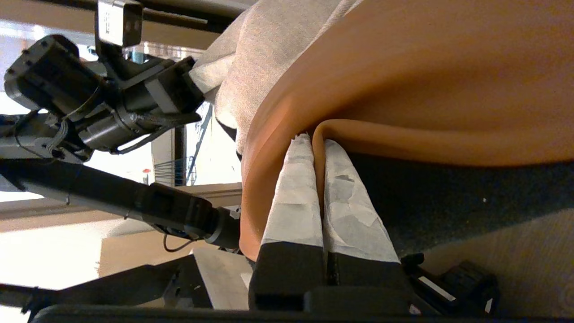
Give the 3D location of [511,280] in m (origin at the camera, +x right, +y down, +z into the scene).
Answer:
(0.434, 0.228, 0.555)

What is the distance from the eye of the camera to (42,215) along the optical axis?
44.83 inches

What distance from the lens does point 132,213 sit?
1.833 feet

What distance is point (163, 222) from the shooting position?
1.869ft

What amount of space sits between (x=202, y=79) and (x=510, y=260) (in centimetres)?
64.5

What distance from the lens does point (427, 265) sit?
66.9 cm

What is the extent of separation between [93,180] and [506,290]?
822mm

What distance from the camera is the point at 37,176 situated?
0.51m

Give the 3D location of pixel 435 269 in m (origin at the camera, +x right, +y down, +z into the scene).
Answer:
(0.340, 0.246, 0.661)

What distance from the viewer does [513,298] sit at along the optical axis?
1.814 ft

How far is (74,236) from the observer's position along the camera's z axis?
1237 mm

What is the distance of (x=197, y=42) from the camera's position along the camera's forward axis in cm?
62.1

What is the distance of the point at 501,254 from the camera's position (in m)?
0.57

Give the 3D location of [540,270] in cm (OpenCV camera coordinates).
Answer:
(46.1, 19.7, 52.4)
